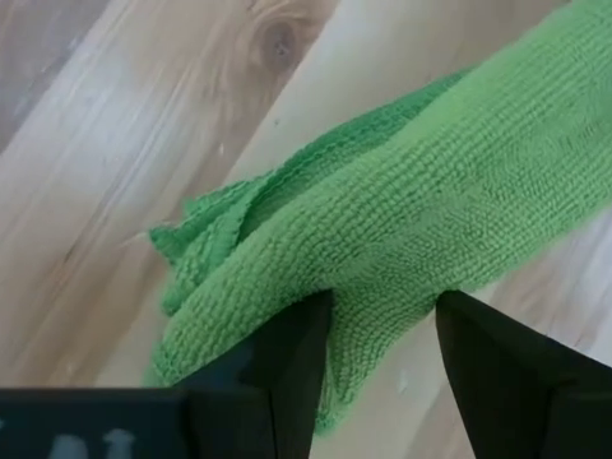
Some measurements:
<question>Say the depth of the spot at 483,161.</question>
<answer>94 millimeters</answer>
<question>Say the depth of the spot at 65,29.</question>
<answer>86 millimeters</answer>
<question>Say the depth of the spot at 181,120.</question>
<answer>92 millimeters</answer>
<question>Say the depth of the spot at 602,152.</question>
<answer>99 millimeters</answer>
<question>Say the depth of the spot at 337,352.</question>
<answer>106 millimeters</answer>
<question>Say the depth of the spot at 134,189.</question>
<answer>92 millimeters</answer>
